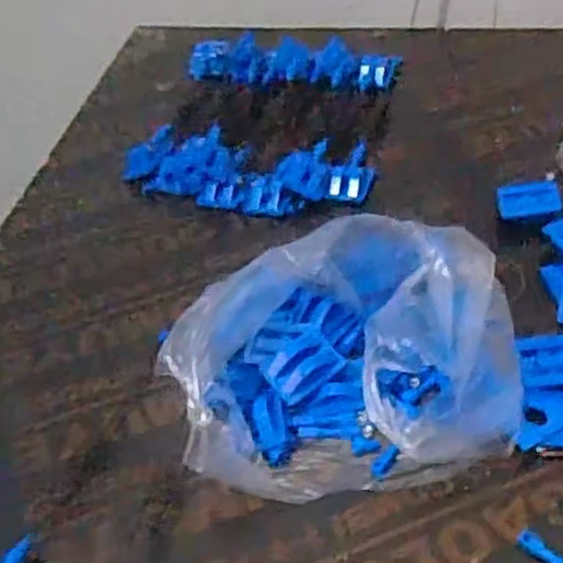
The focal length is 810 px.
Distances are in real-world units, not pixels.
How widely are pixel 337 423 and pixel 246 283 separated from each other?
0.325 ft

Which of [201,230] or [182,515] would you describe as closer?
[182,515]

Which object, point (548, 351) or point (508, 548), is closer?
point (508, 548)

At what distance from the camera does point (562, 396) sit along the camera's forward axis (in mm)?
473

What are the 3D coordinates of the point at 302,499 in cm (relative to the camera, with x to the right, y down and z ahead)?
(1.2, 12.1, 44.1)

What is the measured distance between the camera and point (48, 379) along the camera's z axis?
0.541 m

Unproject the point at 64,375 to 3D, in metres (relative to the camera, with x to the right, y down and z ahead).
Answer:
(-0.143, 0.063, 0.543)

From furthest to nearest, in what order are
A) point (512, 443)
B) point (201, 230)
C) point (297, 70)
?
point (297, 70)
point (201, 230)
point (512, 443)

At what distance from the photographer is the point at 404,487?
1.439 feet

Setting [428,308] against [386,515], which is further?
[428,308]

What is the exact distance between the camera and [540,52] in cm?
79.9

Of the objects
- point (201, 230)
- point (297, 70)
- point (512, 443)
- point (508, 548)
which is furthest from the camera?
point (297, 70)

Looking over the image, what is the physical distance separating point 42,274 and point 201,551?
29.6 centimetres

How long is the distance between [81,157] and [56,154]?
0.034 m

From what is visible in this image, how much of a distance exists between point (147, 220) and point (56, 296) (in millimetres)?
103

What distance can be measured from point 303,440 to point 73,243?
11.40 inches

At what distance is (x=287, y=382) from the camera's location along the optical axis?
479mm

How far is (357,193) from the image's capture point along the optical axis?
0.669 meters

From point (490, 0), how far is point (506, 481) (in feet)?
1.974

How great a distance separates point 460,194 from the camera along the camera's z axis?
0.658m

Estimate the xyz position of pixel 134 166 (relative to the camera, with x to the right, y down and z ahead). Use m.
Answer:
(-0.124, -0.096, 0.713)

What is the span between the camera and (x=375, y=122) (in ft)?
2.458

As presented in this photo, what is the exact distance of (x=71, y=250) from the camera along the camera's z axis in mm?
656
